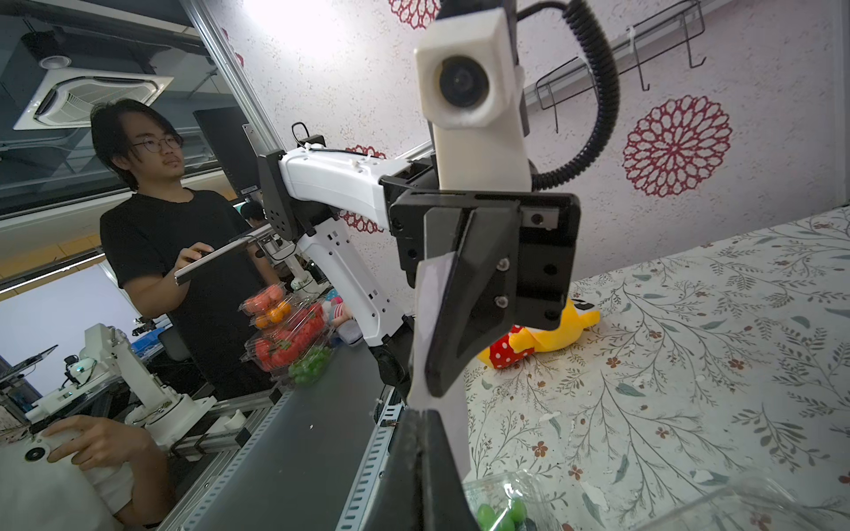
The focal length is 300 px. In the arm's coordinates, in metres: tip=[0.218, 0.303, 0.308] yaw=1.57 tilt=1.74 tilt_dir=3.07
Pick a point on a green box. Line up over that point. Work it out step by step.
Green box: at (501, 508)
Spot straight below the gripper: below the image
Offset right in the image ≈ -0.020 m
Offset up in the image ≈ 0.141 m
Image right, in the arm's axes = (cos(yaw), sin(yaw)) = (cos(1.57), sin(1.57)) = (0.001, 1.000)
Image up, in the arm's axes = (-sin(yaw), cos(yaw)) = (-1.000, 0.001)
Move = offset right * image right + offset up * image up = -0.020 * (0.001, 1.000) + 0.141 * (-1.000, 0.001) = (-0.141, -0.020) m
Target = tip + move = (0.218, 0.303) + (-0.141, -0.020) = (0.077, 0.283) m
Distance to move = sqrt((-0.141)^2 + (-0.020)^2) = 0.142 m
Lined up already (within 0.02 m)? 0.142 >= 0.02, so no
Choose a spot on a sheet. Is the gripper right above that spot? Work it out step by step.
Sheet: at (426, 299)
Spot straight below the gripper: below the image
Offset right in the image ≈ 0.013 m
Offset up in the image ≈ 0.028 m
Image right, in the arm's axes = (cos(yaw), sin(yaw)) = (cos(1.57), sin(1.57)) = (0.001, 1.000)
Image up, in the arm's axes = (-sin(yaw), cos(yaw)) = (-1.000, 0.001)
Move = offset right * image right + offset up * image up = 0.013 * (0.001, 1.000) + 0.028 * (-1.000, 0.001) = (-0.028, 0.013) m
Target = tip + move = (0.218, 0.303) + (-0.028, 0.013) = (0.190, 0.316) m
Distance to move = sqrt((-0.028)^2 + 0.013^2) = 0.031 m
Lined up (within 0.02 m)? 0.031 >= 0.02, so no
